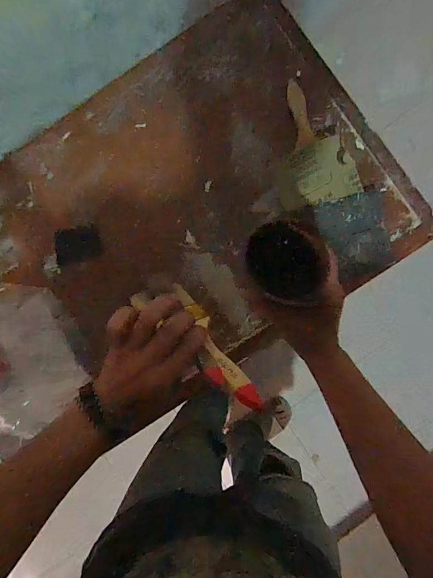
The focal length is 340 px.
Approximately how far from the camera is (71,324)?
542mm

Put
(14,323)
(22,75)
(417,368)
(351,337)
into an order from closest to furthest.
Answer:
1. (14,323)
2. (22,75)
3. (417,368)
4. (351,337)

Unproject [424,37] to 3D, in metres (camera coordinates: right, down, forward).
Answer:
(0.840, -1.016, 1.383)

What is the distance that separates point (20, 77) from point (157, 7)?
1.030ft

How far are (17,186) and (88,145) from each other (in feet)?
0.456

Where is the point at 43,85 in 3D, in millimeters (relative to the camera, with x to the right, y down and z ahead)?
(-365, -430, 723)

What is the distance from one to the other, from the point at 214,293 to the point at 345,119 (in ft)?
1.114

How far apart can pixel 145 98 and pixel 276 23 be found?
241 millimetres

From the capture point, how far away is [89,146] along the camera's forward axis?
56.8 cm

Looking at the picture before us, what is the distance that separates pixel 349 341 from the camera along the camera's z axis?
1.588m

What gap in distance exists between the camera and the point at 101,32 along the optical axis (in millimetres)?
680

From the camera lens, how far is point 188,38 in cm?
57.7

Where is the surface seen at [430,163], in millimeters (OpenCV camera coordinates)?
(915, -536, 1462)

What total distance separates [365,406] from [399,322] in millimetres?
1357

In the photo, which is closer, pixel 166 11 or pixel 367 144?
pixel 367 144

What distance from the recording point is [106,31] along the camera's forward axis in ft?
2.248

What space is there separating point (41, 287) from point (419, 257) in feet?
5.097

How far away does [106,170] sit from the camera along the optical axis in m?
0.567

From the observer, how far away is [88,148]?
1.864ft

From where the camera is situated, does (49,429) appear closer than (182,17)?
Yes

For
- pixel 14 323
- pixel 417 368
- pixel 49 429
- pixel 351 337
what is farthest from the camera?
pixel 351 337

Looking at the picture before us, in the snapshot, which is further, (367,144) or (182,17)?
(182,17)

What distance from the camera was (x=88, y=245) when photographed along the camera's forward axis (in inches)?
22.23
